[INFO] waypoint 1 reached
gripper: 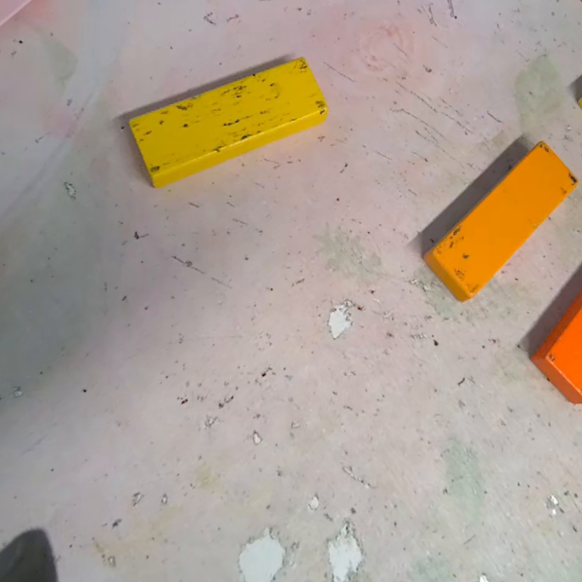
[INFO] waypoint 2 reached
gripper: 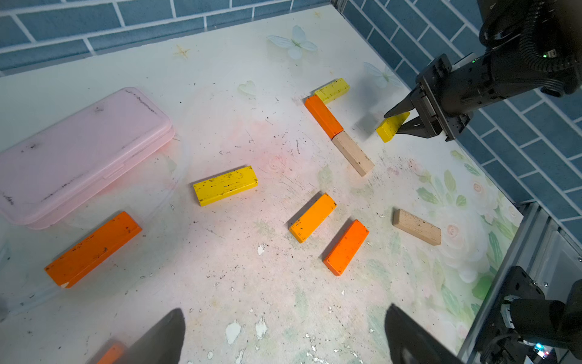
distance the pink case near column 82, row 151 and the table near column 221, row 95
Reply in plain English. Roughly 21.0 cm.
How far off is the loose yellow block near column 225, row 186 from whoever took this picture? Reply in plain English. Around 29.7 cm.
